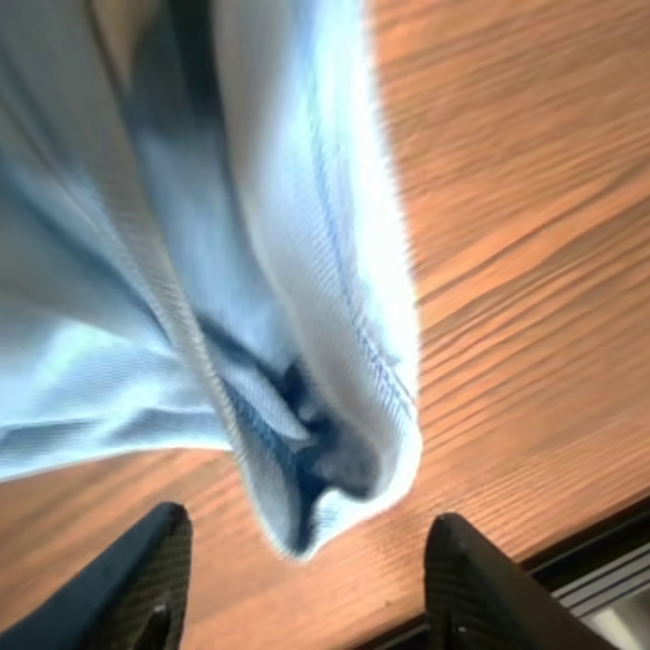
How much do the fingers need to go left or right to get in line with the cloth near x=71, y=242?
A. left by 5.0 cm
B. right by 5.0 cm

A. left by 5.0 cm

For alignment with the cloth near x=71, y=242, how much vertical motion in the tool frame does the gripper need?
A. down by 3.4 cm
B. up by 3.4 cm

B. up by 3.4 cm

